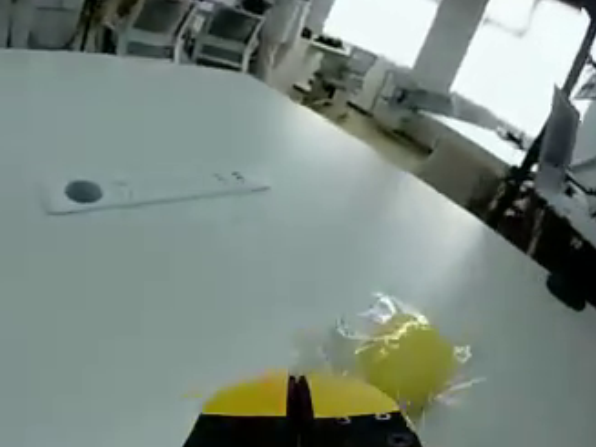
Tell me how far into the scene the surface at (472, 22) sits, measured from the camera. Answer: 4117 millimetres or so.
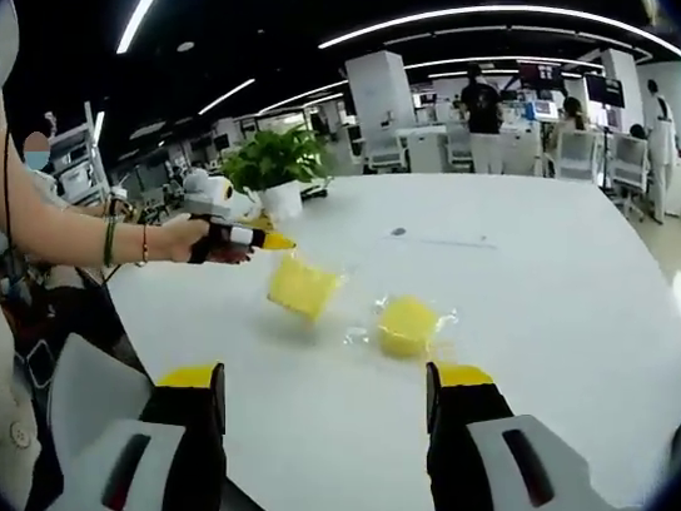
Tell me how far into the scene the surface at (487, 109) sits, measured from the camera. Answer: 2075 millimetres or so.
